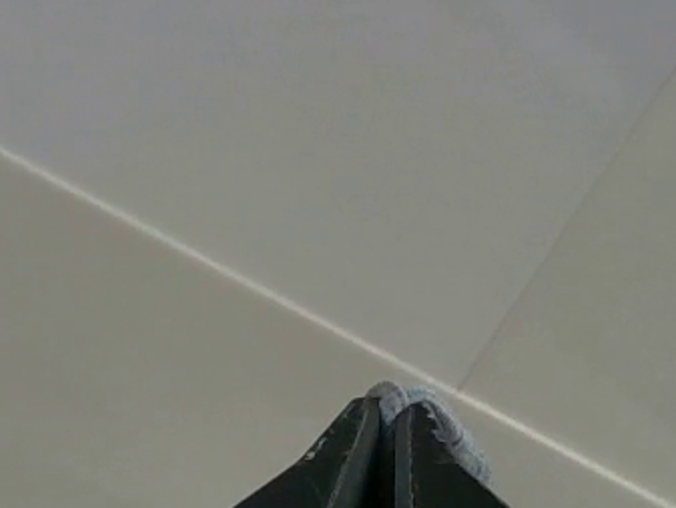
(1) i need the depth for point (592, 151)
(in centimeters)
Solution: 75.0
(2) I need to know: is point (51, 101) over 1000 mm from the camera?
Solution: no
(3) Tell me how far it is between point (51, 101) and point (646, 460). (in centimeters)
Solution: 70.6
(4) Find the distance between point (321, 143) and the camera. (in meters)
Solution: 0.716
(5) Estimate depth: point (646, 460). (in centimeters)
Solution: 84.6
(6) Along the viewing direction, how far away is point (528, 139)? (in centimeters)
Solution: 74.0
